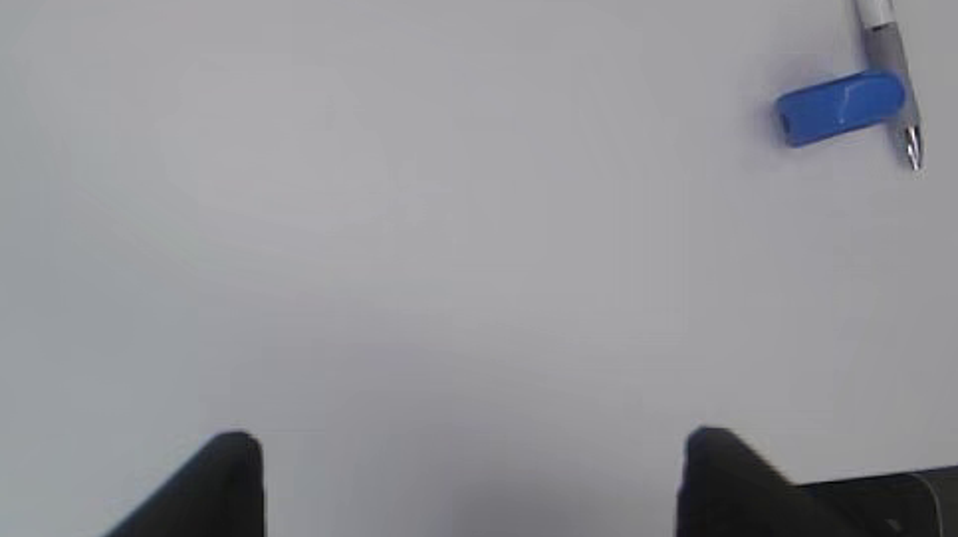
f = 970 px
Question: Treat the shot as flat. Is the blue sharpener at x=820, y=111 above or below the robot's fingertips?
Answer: above

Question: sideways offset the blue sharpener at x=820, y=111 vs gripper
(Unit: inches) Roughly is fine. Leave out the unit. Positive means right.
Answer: +5

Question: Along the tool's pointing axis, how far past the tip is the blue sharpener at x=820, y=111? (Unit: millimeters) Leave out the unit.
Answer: 237

